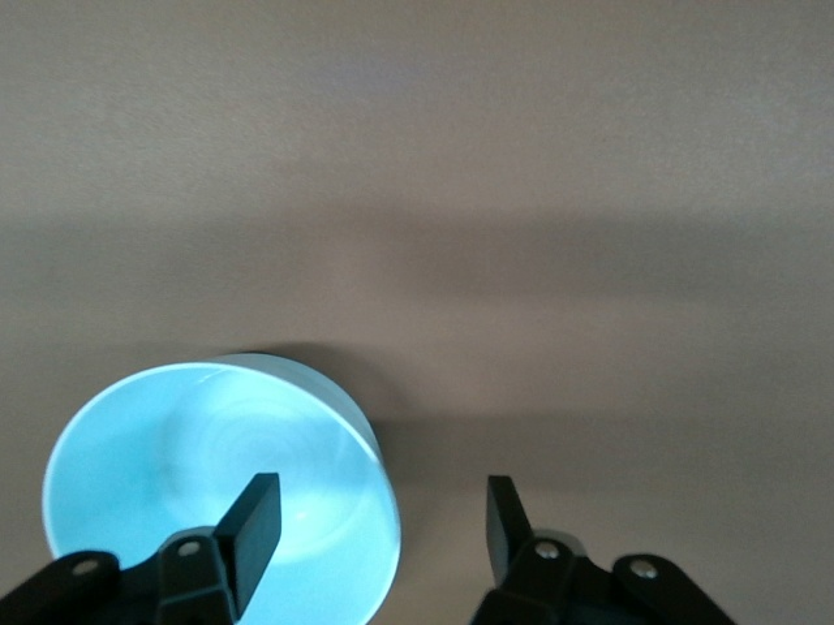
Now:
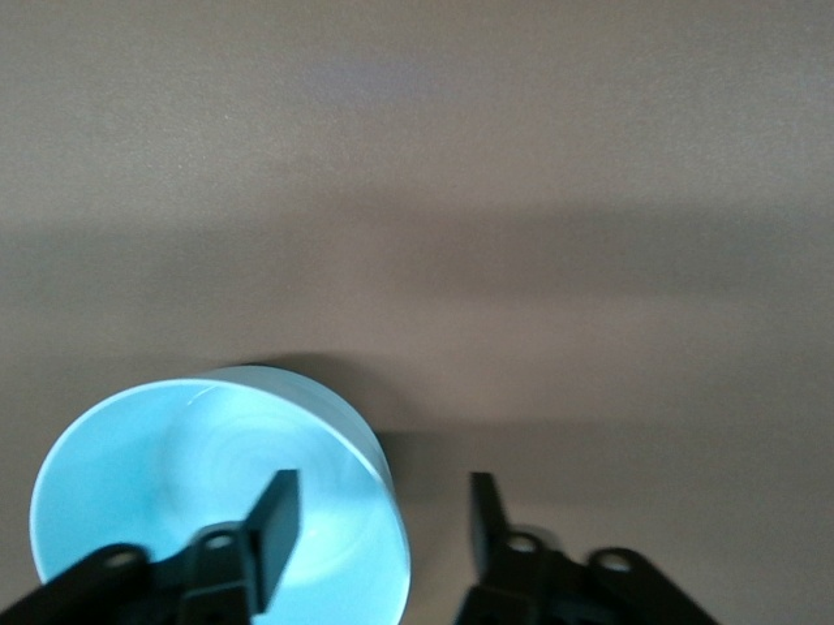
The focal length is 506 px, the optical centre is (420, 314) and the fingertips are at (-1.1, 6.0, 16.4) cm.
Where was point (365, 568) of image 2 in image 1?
[356, 546]
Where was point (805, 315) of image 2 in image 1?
[762, 315]
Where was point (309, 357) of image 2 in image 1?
[308, 346]
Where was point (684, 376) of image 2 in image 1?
[658, 372]
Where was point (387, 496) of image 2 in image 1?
[380, 480]
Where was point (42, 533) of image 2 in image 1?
[53, 513]
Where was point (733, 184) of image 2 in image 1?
[697, 195]
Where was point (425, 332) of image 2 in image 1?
[417, 326]
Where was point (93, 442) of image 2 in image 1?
[101, 424]
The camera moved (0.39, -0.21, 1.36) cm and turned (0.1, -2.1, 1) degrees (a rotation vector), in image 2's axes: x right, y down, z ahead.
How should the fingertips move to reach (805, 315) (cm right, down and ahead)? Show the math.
Same point in image 1: (762, 315)
Lens distortion: small, but there's too little parallax to triangulate reliably
Depth by eye ≈ 17.3 cm
Right of the camera ≈ 13.4 cm
Down from the camera ≈ 0.0 cm
From the fingertips = (right, down, depth) - fingertips = (13.4, 0.0, 17.3) - (-1.1, 6.0, 16.4) = (14.5, -6.0, 0.9) cm
Between the fingers? no
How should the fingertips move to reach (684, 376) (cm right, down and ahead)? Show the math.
Same point in image 1: (658, 372)
Lens distortion: small
With the camera's turn undone = (658, 372) rotated by (-0.1, 2.1, -1) degrees = (682, 370)
Disparity in y = 370 - 376 = -6 px, too small to triangulate
Depth by eye ≈ 18.0 cm
Right of the camera = (x - centre x) · depth / focal length = (684 - 420) · 18.0 / 506 = 9.4 cm
Down from the camera = (y - centre y) · depth / focal length = (376 - 314) · 18.0 / 506 = 2.2 cm
From the fingertips = (right, down, depth) - fingertips = (9.4, 2.2, 18.0) - (-1.1, 6.0, 16.4) = (10.5, -3.8, 1.6) cm
Between the fingers? no
